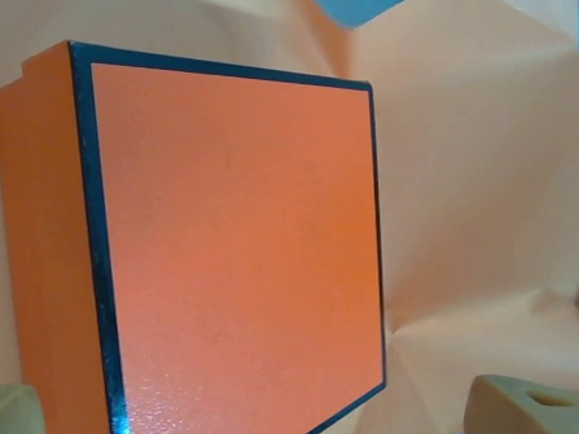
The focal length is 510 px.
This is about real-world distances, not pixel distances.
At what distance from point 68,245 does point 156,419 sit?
0.058 metres

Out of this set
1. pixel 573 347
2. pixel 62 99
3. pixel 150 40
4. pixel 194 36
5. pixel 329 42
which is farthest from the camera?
pixel 329 42

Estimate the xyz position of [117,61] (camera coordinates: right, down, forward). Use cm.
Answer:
(-4.8, -4.4, 13.7)

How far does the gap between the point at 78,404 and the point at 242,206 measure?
0.082 metres

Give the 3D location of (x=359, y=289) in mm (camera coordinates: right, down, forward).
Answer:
(31, 33, 230)

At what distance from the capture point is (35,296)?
164 mm

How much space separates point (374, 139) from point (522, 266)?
12.4 cm

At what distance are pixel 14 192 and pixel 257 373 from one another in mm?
106

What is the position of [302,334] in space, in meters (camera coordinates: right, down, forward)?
(0.005, 0.046, 0.200)

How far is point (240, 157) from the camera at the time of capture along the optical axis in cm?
17.3

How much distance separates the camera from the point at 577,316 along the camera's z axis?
0.929ft

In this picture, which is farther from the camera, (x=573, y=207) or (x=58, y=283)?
(x=573, y=207)

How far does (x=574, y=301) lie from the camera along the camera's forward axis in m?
0.285

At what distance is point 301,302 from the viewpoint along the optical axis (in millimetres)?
199

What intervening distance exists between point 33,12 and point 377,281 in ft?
0.610

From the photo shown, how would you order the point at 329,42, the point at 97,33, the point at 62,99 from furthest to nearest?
the point at 329,42 → the point at 97,33 → the point at 62,99

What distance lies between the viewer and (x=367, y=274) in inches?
9.25

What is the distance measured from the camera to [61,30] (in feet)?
0.634

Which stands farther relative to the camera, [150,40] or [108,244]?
[150,40]

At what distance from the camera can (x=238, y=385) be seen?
0.174m

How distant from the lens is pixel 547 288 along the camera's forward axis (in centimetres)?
29.1

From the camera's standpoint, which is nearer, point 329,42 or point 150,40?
point 150,40

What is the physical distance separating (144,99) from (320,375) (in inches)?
5.17
